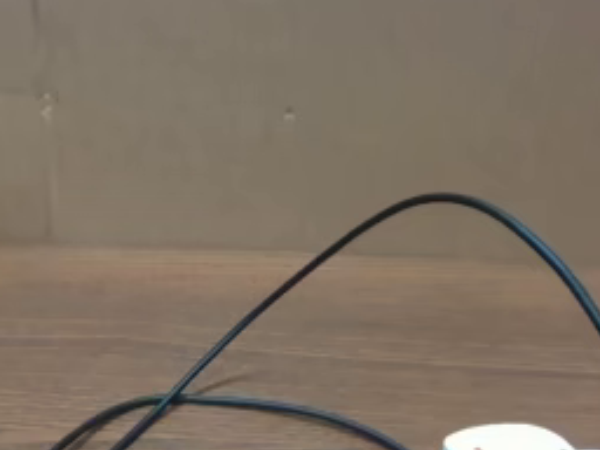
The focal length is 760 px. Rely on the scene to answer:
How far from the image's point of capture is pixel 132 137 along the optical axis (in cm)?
59.7

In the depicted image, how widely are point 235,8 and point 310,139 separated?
0.114 m

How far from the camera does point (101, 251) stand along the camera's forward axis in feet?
2.013

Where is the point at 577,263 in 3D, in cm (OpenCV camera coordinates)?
(22.2, 3.3, 64.9)

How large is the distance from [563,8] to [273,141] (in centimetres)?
22.6

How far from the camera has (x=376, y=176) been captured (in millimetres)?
617

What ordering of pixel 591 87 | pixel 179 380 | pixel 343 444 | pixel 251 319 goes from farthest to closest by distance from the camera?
1. pixel 591 87
2. pixel 251 319
3. pixel 179 380
4. pixel 343 444

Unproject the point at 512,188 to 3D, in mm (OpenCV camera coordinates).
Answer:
(163, -27, 625)

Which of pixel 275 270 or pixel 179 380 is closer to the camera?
pixel 179 380

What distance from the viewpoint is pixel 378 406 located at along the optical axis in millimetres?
436

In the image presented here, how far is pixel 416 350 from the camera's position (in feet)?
1.639

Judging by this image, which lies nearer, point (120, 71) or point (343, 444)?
point (343, 444)

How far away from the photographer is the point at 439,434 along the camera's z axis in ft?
1.369

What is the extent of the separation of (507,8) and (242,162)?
0.724 ft

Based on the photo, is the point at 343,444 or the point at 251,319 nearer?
the point at 343,444

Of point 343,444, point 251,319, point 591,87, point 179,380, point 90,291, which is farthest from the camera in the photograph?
point 591,87

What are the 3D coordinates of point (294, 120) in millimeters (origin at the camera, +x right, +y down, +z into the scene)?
(-7, -80, 598)

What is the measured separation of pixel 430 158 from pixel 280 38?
149 mm

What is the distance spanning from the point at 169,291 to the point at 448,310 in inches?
7.88

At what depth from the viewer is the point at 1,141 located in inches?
23.37

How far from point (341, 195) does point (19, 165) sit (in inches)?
10.27

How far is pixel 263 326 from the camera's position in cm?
51.3

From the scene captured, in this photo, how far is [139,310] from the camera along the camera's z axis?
0.522 metres
